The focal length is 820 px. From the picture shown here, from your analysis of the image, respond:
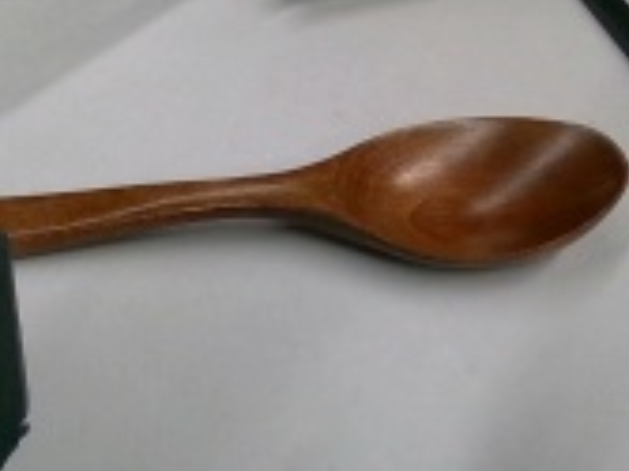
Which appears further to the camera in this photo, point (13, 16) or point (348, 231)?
point (13, 16)

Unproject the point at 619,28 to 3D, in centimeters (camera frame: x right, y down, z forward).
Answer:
(9.3, -6.3, 24.3)

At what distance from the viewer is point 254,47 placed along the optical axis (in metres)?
0.222

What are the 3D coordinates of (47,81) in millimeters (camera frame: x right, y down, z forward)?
(-67, -39, 205)

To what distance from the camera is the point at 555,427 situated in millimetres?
158

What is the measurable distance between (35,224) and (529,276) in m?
0.106

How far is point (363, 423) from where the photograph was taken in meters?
0.155

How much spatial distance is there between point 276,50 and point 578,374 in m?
0.116

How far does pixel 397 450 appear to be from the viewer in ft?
0.498

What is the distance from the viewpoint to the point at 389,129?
0.207m

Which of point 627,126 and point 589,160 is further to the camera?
point 627,126

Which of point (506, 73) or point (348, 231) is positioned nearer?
point (348, 231)

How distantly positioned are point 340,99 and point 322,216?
0.050 m

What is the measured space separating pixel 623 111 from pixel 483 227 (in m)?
0.076

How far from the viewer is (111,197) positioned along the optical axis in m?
0.171

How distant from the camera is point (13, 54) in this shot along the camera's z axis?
21.0 centimetres

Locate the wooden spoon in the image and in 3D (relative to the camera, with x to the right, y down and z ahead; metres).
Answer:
(224, 201), at (-0.019, -0.007, 0.171)

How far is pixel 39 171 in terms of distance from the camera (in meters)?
0.186
